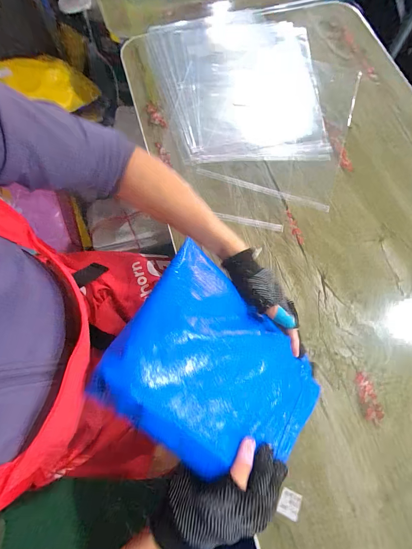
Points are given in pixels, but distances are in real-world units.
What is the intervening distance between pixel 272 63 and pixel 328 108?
0.559ft

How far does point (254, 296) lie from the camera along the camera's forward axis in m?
0.35

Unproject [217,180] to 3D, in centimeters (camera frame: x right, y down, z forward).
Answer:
(2.1, -17.9, 53.5)

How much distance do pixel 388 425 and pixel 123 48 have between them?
890 mm

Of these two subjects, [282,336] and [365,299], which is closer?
[282,336]

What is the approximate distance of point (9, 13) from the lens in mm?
749

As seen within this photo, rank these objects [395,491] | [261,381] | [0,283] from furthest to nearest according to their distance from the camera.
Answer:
[395,491] → [261,381] → [0,283]

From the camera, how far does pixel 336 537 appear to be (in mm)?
358

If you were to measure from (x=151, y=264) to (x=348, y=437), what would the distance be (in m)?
0.42

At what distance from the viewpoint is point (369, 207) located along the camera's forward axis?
1.694 ft

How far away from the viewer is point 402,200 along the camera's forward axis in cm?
52.4

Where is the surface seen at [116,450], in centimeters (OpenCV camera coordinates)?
(-13.6, 26.9, 42.9)

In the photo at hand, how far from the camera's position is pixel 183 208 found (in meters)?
0.37

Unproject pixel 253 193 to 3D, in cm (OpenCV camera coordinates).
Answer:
(8.9, -15.3, 53.0)

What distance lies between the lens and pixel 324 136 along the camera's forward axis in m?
0.57

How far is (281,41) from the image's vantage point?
0.65 meters

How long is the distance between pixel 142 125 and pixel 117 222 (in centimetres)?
43.9

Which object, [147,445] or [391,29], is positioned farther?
[391,29]

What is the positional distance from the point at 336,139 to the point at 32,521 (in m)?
1.27

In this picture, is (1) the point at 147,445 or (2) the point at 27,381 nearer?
(2) the point at 27,381

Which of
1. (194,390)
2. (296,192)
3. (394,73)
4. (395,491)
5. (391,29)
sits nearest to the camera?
(194,390)

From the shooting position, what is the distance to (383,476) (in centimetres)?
37.9

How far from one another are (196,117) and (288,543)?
71.0cm
